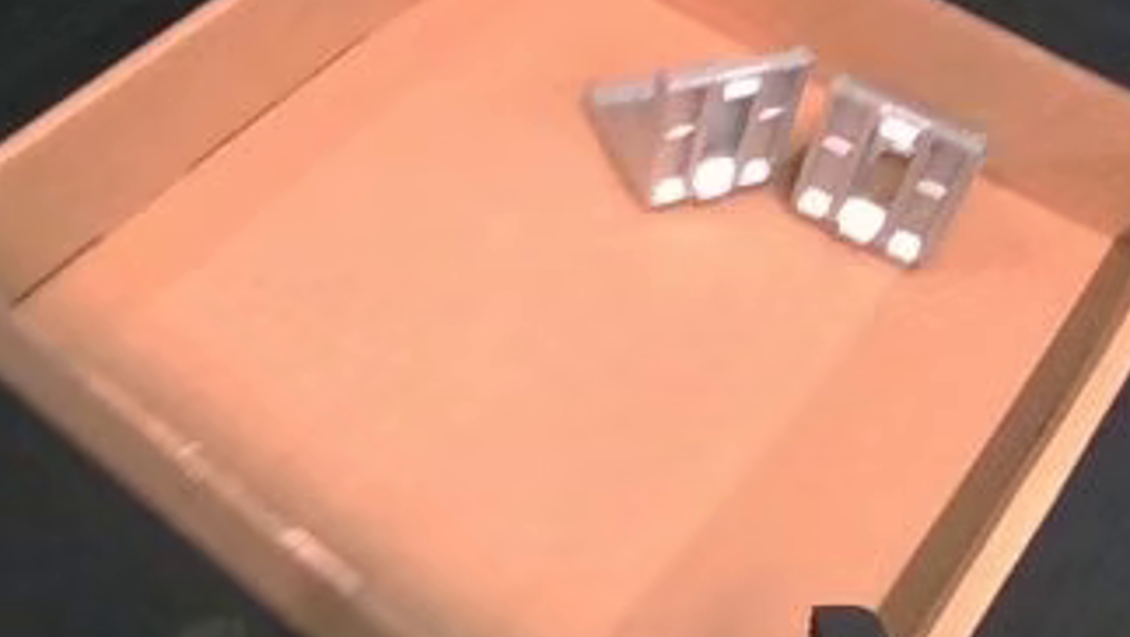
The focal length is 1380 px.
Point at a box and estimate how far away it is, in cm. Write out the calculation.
Pixel: (547, 442)
Edge pixels: (161, 38), (1007, 574)
Apparent size = sqrt((1007 - 161)**2 + (574 - 38)**2) = 1002 px
True size ~ 20.0 cm
Distance from the camera = focal length * true size / apparent size = 1380 * 20.0 / 1002 = 27.5 cm
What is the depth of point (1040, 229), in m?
0.331
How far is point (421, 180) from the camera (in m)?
0.333
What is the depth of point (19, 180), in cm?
28.8
